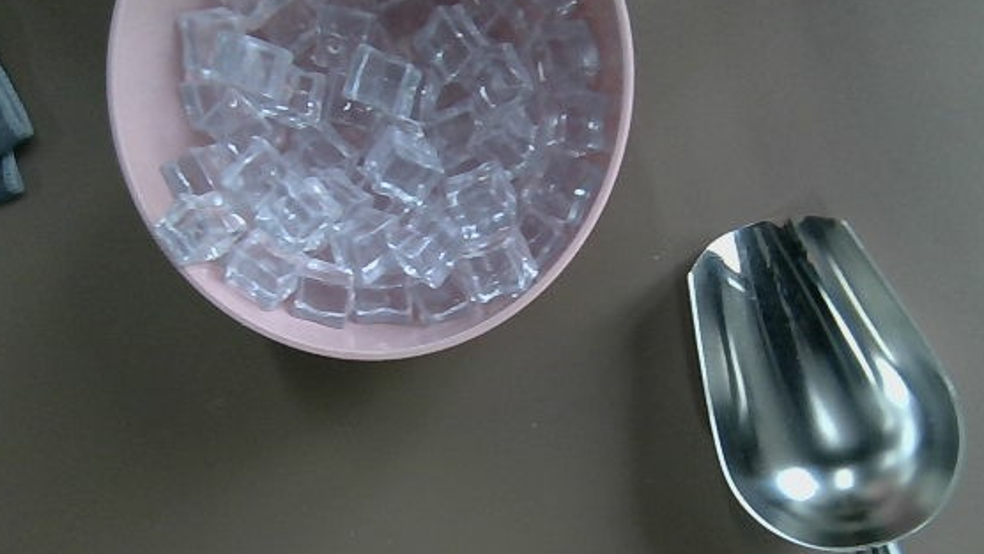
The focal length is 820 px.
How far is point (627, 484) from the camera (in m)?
0.40
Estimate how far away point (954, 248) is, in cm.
36.5
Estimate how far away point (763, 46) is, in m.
0.37
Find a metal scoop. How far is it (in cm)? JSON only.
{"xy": [830, 400], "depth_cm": 36.4}
